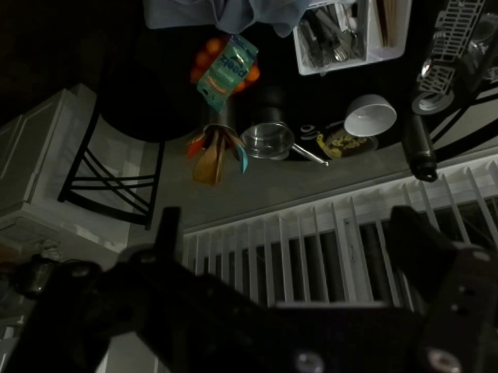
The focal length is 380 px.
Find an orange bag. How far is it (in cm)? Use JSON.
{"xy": [225, 72], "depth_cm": 119.1}
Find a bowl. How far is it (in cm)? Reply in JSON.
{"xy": [370, 115], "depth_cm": 130.1}
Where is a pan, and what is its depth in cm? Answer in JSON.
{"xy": [267, 139], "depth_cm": 148.1}
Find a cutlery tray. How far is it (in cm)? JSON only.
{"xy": [368, 49], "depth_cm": 106.0}
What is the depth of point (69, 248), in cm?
211.1
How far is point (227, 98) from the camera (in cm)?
133.4
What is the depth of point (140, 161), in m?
2.265
